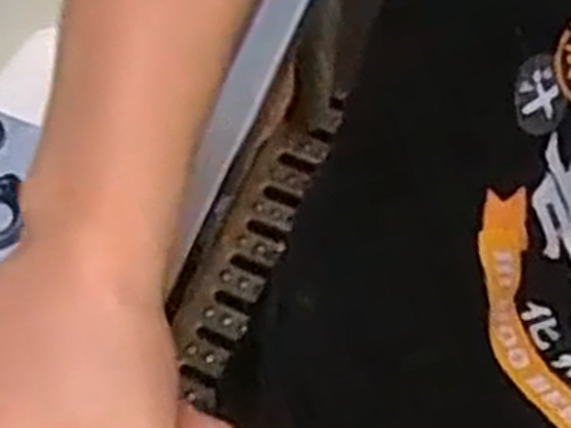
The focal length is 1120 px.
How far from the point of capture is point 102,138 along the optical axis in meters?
0.377

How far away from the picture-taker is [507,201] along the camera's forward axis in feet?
1.011

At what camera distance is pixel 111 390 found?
0.366 meters

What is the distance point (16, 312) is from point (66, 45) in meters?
0.097

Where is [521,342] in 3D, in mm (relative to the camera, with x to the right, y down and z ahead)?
(63, 35, 307)

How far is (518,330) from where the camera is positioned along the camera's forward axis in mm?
306

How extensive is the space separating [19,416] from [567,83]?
7.75 inches

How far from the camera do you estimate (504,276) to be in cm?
31.0

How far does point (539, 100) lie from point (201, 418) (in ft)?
0.577

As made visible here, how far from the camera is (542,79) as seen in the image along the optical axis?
0.296 metres

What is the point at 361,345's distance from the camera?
1.371 ft

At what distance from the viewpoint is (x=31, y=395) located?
359mm

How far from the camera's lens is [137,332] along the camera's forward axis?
37.3 cm

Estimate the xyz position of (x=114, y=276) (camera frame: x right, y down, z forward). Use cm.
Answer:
(-5.7, 2.1, 37.2)

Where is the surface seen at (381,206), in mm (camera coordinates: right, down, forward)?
(33, -3, 397)
